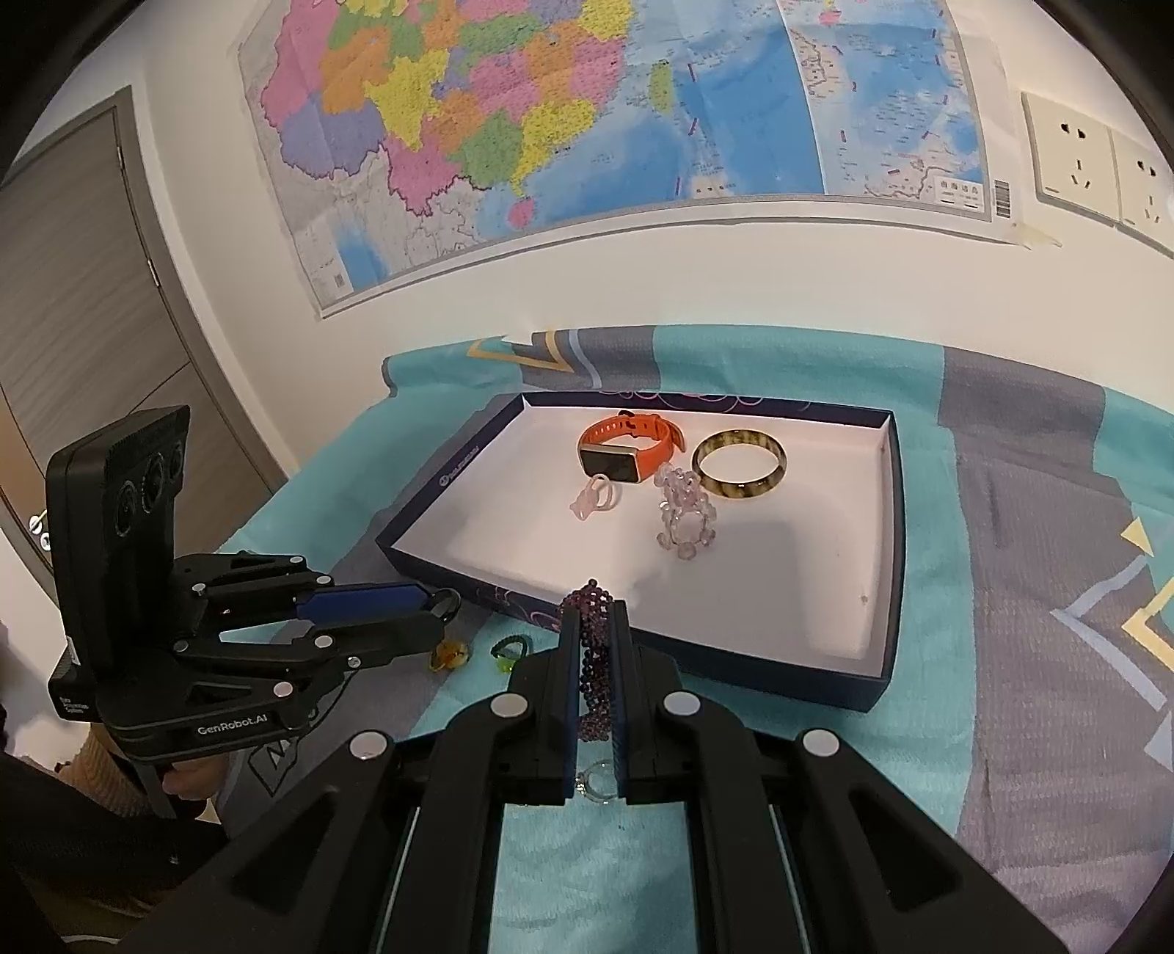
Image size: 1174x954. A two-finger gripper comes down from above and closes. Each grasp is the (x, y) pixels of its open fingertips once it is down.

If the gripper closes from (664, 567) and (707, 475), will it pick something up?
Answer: Yes

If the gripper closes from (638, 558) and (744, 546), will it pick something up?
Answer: No

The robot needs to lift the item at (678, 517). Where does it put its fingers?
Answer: [[653, 569], [713, 472]]

